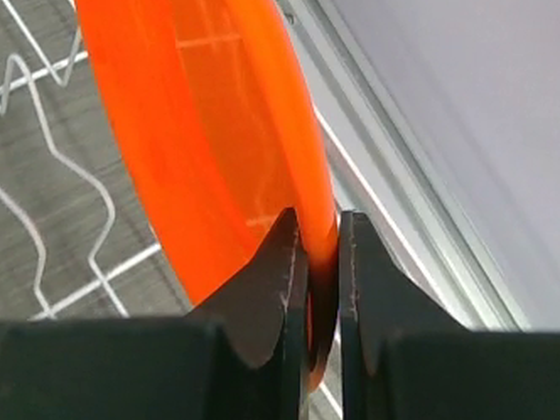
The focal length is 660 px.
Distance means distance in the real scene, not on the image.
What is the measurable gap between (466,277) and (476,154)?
0.080 m

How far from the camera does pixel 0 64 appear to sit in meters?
0.361

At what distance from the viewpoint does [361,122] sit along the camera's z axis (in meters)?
0.432

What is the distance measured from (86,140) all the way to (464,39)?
22.4 centimetres

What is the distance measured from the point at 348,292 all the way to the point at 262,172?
7.9 cm

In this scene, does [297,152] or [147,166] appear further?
[147,166]

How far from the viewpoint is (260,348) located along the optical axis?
77mm

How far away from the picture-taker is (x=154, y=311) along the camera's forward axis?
353 millimetres

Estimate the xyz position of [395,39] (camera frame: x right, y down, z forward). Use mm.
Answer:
(78, -115, 435)

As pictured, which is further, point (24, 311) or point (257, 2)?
point (24, 311)

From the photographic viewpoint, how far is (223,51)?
16.7 cm

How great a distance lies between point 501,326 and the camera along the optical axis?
43.1 cm

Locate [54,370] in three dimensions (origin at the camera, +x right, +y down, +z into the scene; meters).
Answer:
(-0.011, 0.008, 0.035)

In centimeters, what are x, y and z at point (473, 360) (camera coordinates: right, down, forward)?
(1.0, 0.8, 3.6)

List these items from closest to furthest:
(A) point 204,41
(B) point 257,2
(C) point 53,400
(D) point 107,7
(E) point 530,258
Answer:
(C) point 53,400 < (B) point 257,2 < (A) point 204,41 < (D) point 107,7 < (E) point 530,258

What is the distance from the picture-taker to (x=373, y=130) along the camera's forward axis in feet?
1.423

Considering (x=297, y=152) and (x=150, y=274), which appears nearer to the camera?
(x=297, y=152)

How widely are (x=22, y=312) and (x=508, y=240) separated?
0.963 feet

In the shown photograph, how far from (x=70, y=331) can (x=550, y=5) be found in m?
0.335

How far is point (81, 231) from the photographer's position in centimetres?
35.2

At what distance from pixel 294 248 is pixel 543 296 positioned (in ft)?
1.176

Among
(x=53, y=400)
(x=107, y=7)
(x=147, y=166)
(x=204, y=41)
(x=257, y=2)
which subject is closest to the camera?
(x=53, y=400)

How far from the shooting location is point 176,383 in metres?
0.040
